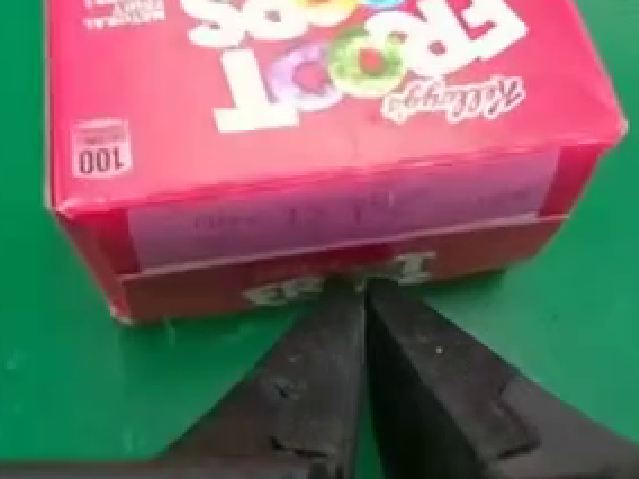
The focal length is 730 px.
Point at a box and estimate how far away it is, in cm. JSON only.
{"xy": [338, 111], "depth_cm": 8.7}
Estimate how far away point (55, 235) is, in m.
0.126
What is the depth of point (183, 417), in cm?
11.3
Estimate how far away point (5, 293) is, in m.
0.121
